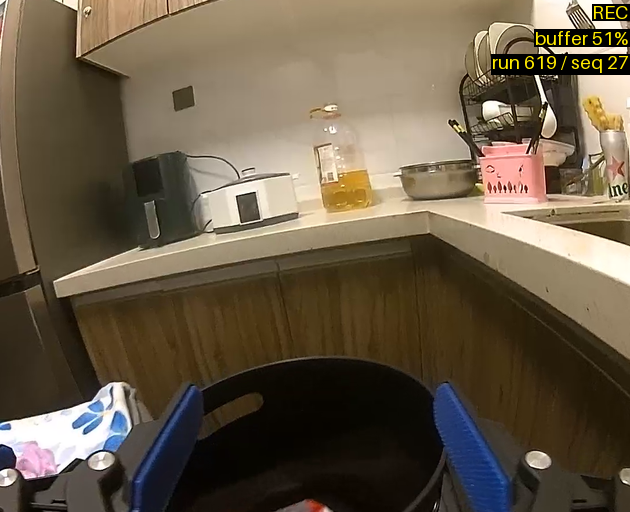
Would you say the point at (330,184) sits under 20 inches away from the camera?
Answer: No.
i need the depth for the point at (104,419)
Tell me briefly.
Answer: Close to 15.5 inches.
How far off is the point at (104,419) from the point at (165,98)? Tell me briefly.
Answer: approx 49.1 inches
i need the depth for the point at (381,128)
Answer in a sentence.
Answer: The point at (381,128) sits about 48.5 inches away.
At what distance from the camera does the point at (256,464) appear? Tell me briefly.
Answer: 12.3 inches, roughly.
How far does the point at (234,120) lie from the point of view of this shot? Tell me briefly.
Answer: Somewhere near 49.3 inches.
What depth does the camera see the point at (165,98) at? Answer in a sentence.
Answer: It's 49.0 inches away.
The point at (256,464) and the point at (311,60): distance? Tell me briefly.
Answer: approx 51.0 inches
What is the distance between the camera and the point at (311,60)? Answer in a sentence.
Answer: The camera is 47.2 inches from the point at (311,60).
